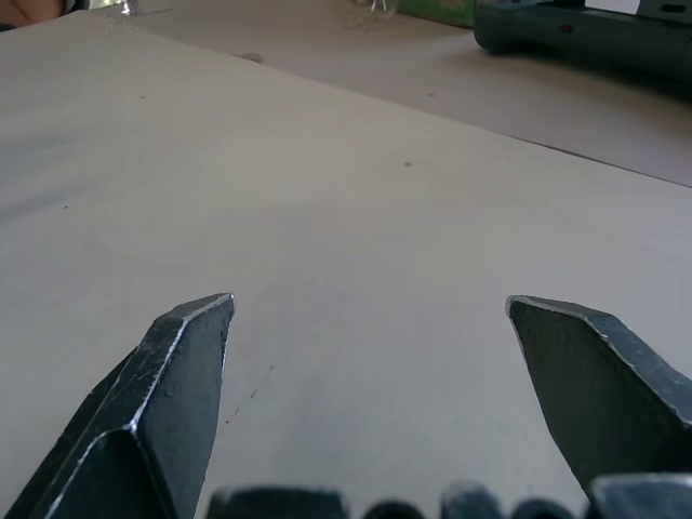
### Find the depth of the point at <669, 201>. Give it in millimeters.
176 millimeters

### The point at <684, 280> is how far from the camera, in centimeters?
14.4 centimeters

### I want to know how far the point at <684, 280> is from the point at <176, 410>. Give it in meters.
0.164 meters

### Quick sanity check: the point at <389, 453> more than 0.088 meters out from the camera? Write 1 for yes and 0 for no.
1

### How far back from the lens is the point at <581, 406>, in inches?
3.0 inches

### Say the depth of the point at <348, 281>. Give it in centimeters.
15.6 centimeters

